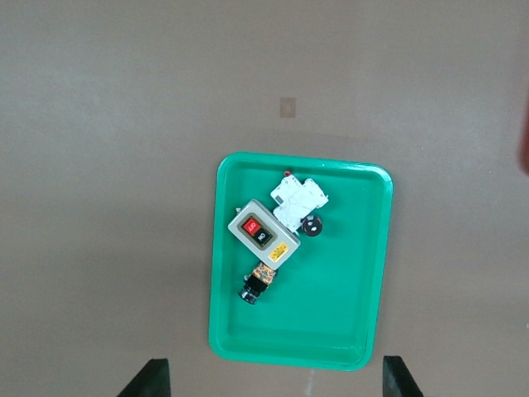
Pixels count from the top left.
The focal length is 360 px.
[request] The green tray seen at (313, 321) closer than 97 centimeters to the fingertips?
[reply] Yes
